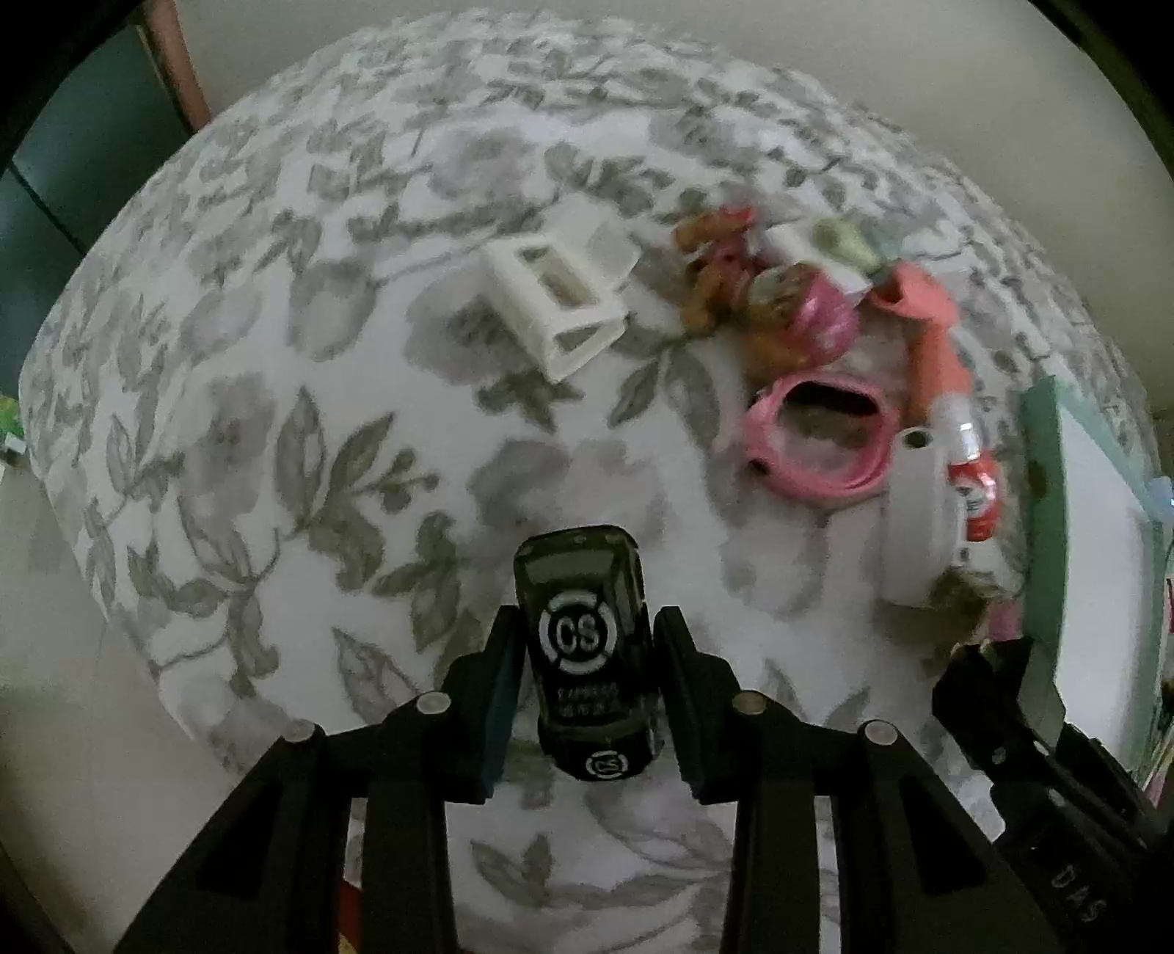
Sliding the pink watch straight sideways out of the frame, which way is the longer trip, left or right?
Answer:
Left.
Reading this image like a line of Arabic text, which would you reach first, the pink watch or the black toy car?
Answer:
The pink watch.
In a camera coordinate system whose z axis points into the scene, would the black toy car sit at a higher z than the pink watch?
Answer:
No.
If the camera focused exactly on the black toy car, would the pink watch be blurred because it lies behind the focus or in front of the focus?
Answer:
Behind the focus.
